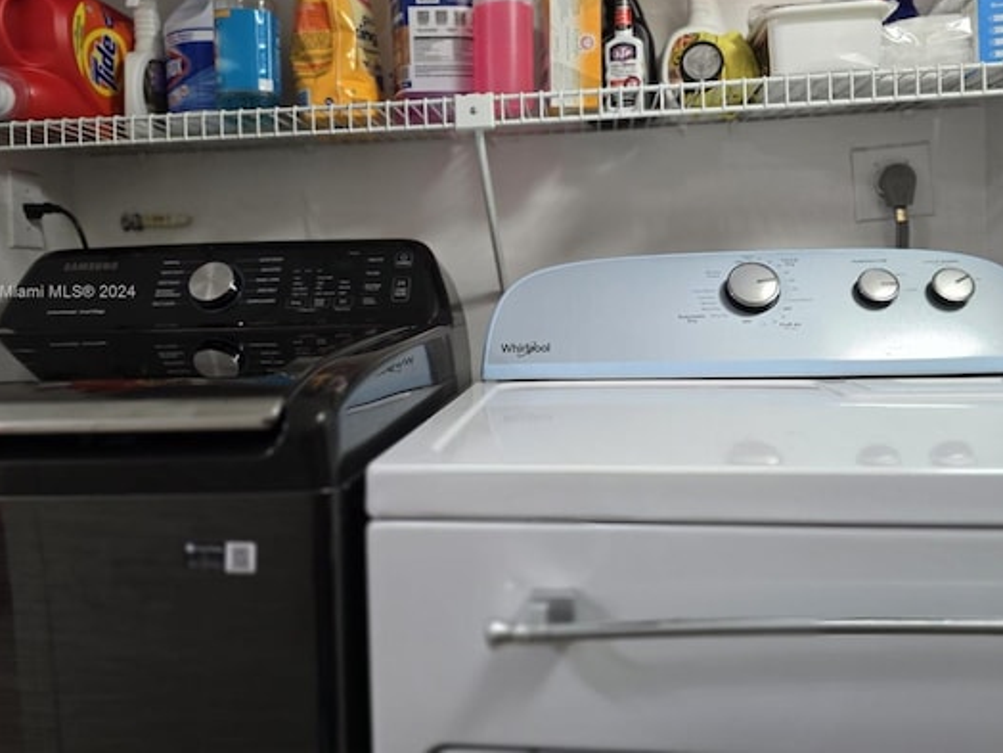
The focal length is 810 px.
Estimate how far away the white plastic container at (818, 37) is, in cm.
105.3
